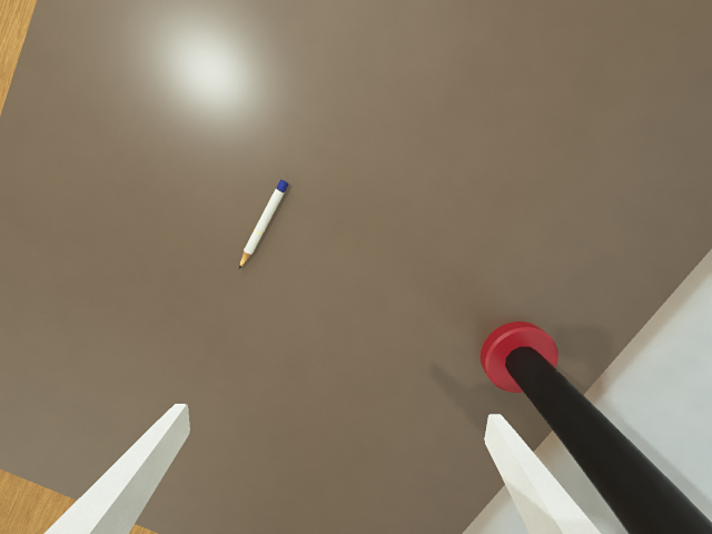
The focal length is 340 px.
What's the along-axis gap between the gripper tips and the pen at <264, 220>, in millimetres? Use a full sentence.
Along the gripper's pointing direction, the pen at <264, 220> lies ahead of the fingertips by 279 mm.
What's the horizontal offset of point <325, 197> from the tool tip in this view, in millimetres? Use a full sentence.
The off-center distance of point <325, 197> from the gripper centerline is 24 mm left.
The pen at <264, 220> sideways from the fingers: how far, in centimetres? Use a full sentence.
The left/right gap between the gripper fingers and the pen at <264, 220> measures 9.2 cm left.
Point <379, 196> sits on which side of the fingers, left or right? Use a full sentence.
Measured against the claw, point <379, 196> lies right.
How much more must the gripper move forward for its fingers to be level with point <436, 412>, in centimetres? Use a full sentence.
The forward distance from the fingertips along the approach axis to point <436, 412> is 28.9 cm.
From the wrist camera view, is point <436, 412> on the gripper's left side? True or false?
false
